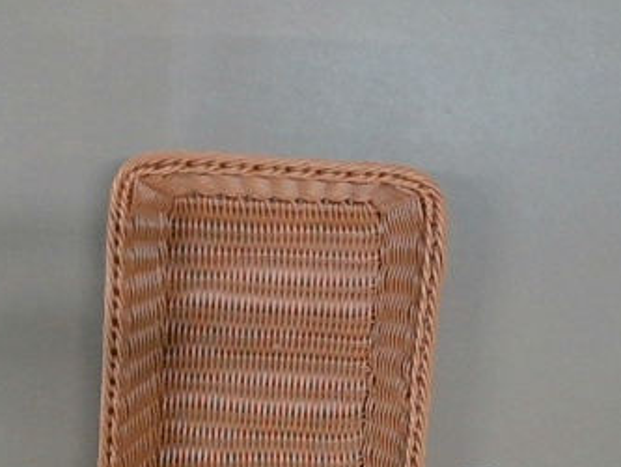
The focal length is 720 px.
Let me know the depth of the spot at pixel (166, 45). Use centimetres. Use a full sentence.
From the lens, the spot at pixel (166, 45) is about 56.2 centimetres away.
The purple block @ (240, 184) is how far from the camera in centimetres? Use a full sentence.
I don't see any purple block in this image.
Q: distance between the spot at pixel (168, 208) and the spot at pixel (304, 281) in centimetres? Use a full sentence.
The distance separating the spot at pixel (168, 208) and the spot at pixel (304, 281) is roughly 12.4 centimetres.
